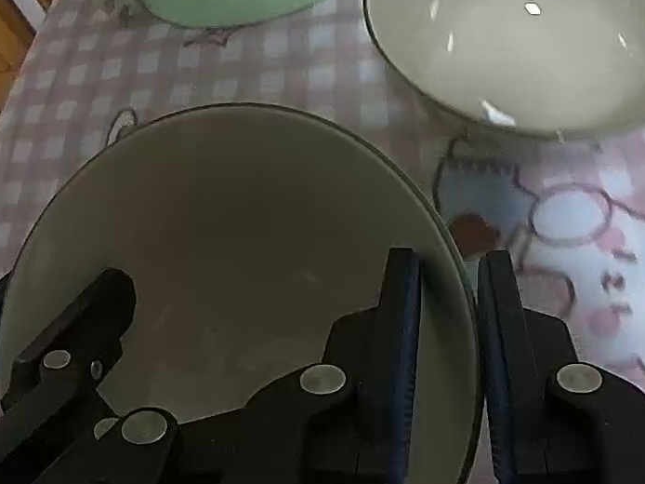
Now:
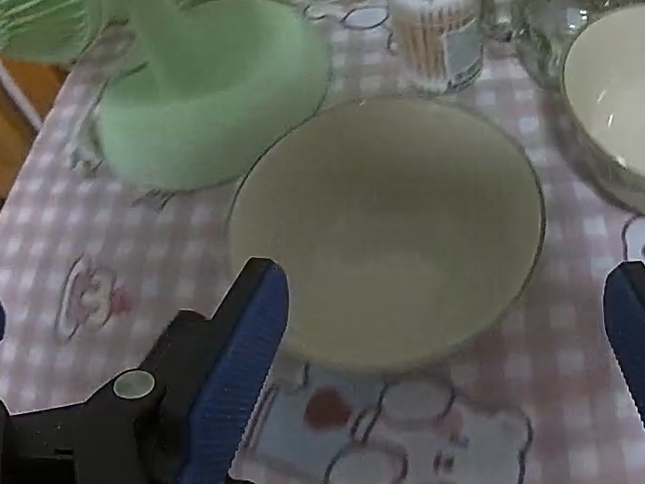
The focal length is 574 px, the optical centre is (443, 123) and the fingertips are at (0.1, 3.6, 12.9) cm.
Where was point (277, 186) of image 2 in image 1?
out of view
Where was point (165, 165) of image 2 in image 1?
[223, 0]
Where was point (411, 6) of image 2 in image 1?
out of view
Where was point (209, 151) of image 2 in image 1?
out of view
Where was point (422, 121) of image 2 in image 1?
out of view
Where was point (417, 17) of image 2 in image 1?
out of view
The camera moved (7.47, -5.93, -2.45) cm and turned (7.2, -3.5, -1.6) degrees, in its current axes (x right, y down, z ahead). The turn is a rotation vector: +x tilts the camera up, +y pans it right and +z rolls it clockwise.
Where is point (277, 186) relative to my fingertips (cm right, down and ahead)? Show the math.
Match in image 1: out of view, so can't triangulate
Depth by eye ≈ 24.4 cm
Right of the camera ≈ -7.3 cm
Down from the camera ≈ 2.8 cm
From the fingertips = (right, down, depth) - fingertips = (-7.3, 2.8, 24.4) - (0.1, 3.6, 12.9) = (-7.4, -0.8, 11.5) cm
Between the fingers? no
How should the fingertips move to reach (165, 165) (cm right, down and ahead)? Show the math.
Match in image 1: (223, 0)
Lens distortion: too large to triangulate
Depth by eye ≈ 32.3 cm
Right of the camera ≈ -17.1 cm
Down from the camera ≈ 2.6 cm
From the fingertips = (right, down, depth) - fingertips = (-17.1, 2.6, 32.3) - (0.1, 3.6, 12.9) = (-17.2, -1.0, 19.4) cm
Between the fingers? no
